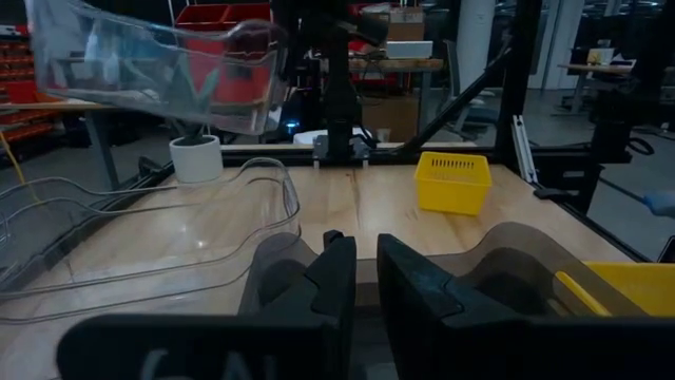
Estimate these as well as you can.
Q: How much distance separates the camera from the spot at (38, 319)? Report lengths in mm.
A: 326 mm.
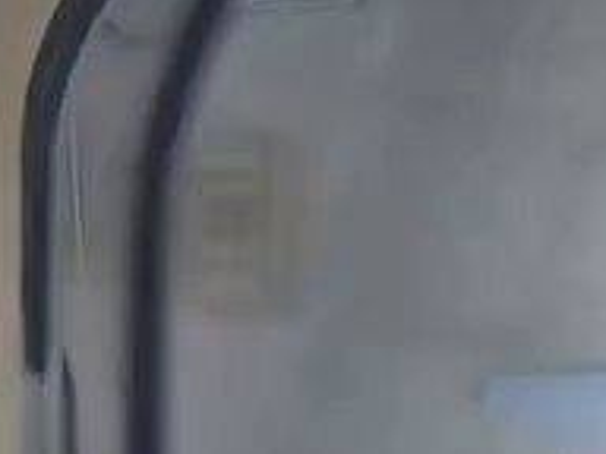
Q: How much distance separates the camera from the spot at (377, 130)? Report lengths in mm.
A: 233 mm.
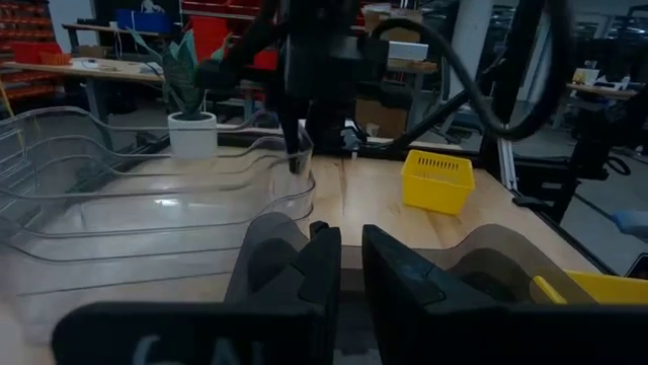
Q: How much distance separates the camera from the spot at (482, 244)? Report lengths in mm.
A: 260 mm.
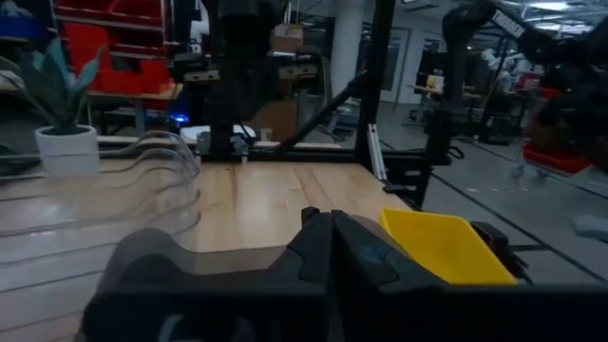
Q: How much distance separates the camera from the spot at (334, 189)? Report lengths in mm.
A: 665 mm.
